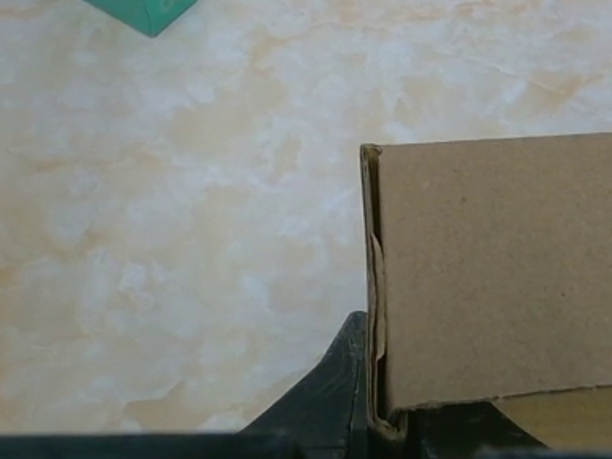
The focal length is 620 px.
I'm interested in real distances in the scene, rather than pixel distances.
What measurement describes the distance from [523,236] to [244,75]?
13.71 inches

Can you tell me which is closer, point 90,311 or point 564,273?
point 564,273

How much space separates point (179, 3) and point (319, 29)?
0.094m

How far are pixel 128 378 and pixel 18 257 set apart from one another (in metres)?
0.095

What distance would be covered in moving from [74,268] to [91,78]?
0.134 meters

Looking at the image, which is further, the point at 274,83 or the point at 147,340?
the point at 274,83

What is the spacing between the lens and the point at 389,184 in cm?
10.0

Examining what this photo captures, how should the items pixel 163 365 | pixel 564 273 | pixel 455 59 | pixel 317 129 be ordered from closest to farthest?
pixel 564 273
pixel 163 365
pixel 317 129
pixel 455 59

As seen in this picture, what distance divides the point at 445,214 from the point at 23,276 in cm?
30.8

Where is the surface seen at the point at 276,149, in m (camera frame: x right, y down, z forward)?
(-0.017, -0.049, 0.386)

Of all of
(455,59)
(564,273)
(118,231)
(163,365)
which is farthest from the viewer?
(455,59)

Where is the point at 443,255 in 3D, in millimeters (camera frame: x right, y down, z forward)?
(20, 4, 90)

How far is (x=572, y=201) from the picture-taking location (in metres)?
0.092

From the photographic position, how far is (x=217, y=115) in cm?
40.0

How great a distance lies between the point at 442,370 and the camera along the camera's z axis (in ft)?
0.262

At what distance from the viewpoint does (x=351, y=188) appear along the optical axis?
1.219 ft

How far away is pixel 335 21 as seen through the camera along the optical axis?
438 millimetres

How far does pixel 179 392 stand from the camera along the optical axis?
317 mm

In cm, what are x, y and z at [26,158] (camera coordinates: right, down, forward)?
(-16.2, -4.1, 38.7)

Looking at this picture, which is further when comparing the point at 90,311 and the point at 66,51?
the point at 66,51

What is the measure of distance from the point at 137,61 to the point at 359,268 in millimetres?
205

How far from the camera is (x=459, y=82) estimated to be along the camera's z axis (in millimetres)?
410

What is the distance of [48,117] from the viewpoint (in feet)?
1.318
